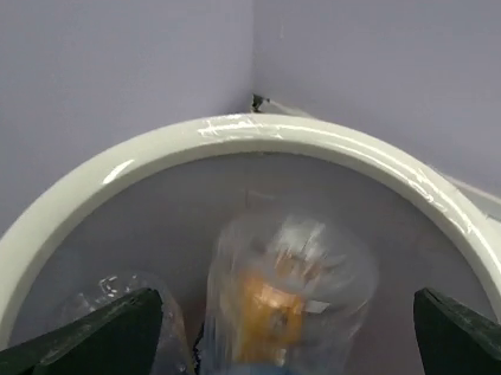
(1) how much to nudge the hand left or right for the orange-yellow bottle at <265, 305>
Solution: Left by 19 mm.
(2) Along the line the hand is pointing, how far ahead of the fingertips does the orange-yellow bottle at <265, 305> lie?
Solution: 80 mm.
